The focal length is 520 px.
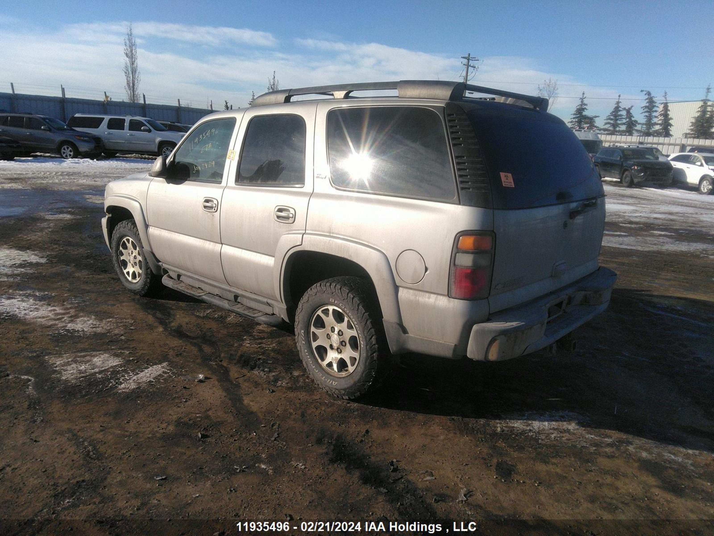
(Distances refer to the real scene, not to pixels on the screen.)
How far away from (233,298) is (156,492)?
194 cm

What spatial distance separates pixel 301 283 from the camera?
3932mm

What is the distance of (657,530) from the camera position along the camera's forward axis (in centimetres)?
239

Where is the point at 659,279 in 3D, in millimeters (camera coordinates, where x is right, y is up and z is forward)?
(4090, -152, 7039)

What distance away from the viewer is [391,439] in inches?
121

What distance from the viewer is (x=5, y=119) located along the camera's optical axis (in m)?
20.0

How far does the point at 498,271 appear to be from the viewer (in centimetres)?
289

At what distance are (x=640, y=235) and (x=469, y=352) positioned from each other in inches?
373

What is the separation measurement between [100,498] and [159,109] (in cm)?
4066

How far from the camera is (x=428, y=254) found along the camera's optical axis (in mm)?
2906

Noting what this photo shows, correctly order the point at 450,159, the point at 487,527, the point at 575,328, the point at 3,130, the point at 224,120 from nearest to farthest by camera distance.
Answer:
the point at 487,527
the point at 450,159
the point at 575,328
the point at 224,120
the point at 3,130

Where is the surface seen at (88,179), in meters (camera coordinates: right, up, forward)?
(-8.07, 2.66, 15.63)

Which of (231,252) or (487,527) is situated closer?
(487,527)

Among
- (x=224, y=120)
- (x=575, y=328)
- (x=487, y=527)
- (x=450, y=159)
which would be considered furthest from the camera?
(x=224, y=120)

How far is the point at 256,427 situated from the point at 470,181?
191 cm

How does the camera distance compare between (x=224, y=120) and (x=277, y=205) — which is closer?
(x=277, y=205)

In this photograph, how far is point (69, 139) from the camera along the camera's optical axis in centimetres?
2059

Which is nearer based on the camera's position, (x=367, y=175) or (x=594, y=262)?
(x=367, y=175)

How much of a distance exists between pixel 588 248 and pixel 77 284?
5216 millimetres

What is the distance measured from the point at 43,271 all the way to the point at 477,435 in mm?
5532

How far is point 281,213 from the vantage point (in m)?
3.67

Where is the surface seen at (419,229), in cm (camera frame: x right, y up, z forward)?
(35, 22, 293)

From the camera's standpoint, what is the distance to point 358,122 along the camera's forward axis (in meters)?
3.43
